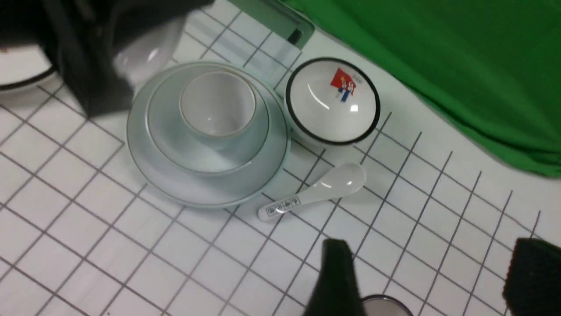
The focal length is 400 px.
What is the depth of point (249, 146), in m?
0.422
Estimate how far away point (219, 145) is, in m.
0.394
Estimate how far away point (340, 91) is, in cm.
49.5
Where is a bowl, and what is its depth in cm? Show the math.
Position in the image: (331, 99)
Opposite edges: (284, 102), (379, 102)
Size in the image = 379 - 284 = 95 px
Actual size ≈ 11.4 cm
Depth = focal length · actual size / size in the image = 400 · 11.4 / 95 = 48.0 cm
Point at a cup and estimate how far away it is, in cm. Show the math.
Position in the image: (217, 101)
Opposite edges: (189, 127), (249, 84)
Size in the image = √((249 - 189)² + (127 - 84)²) = 74 px
Actual size ≈ 7.1 cm
Depth = focal length · actual size / size in the image = 400 · 7.1 / 74 = 38.4 cm
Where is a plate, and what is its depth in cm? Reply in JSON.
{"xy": [199, 191], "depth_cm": 42.9}
